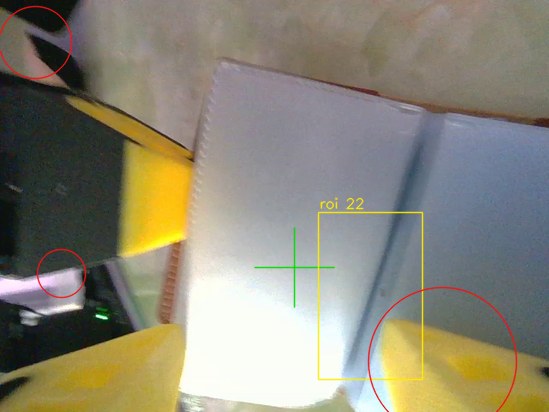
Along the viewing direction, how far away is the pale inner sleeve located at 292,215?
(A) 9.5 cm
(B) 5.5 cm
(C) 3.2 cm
A
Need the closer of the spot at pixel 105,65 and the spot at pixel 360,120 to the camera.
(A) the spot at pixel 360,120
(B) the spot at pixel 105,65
A
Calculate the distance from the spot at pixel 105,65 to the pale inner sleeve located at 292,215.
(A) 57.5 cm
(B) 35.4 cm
B
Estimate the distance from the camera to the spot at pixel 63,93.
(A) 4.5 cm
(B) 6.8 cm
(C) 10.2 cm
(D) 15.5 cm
C
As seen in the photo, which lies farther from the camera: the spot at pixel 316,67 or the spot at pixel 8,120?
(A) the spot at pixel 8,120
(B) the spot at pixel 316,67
B
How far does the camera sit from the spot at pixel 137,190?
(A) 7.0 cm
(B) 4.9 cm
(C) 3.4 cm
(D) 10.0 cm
D
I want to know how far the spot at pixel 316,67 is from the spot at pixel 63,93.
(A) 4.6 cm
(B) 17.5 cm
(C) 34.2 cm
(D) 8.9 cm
D
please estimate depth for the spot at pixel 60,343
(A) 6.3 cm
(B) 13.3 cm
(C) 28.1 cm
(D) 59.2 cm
C
